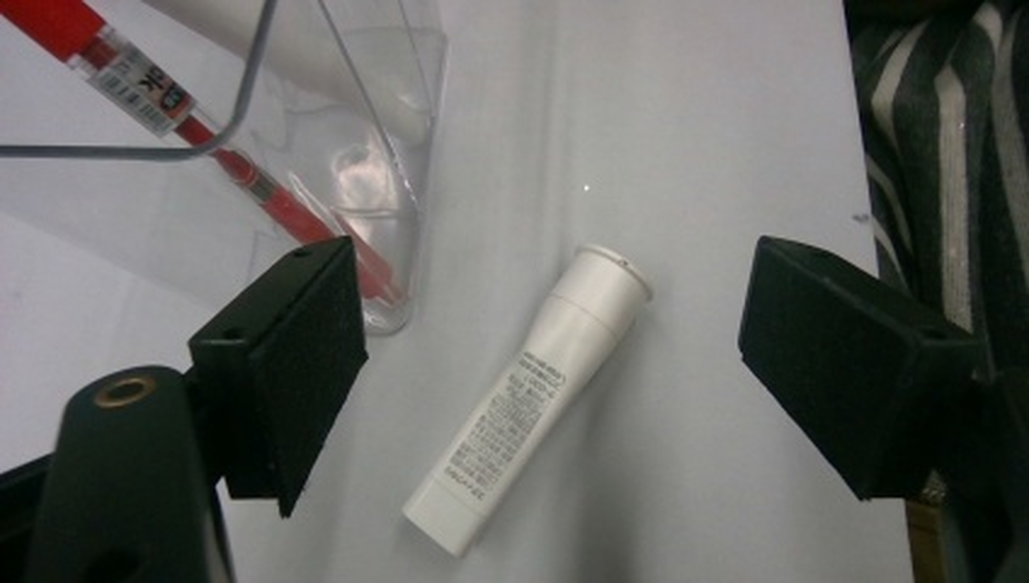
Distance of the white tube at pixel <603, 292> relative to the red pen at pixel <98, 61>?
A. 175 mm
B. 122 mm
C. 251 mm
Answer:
B
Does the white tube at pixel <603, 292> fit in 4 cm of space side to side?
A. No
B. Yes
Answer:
B
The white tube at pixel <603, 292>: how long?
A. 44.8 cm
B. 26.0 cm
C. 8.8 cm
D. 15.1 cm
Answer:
C
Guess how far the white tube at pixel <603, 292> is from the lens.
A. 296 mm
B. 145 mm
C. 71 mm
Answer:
B
